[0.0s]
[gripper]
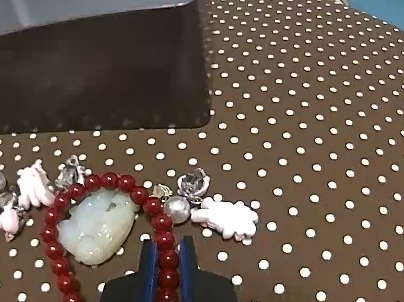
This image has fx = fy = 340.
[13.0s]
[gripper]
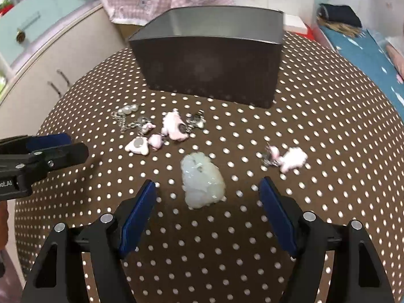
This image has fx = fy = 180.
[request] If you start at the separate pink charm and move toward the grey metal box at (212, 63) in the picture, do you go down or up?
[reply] up
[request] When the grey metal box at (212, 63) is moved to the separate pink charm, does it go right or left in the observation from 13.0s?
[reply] right
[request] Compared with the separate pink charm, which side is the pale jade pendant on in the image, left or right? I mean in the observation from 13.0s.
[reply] left
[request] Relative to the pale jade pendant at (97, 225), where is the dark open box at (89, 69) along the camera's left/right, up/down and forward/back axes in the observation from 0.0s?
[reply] 0.008 m left / 0.070 m up / 0.016 m forward
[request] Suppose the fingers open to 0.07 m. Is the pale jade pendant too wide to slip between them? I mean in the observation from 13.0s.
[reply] no
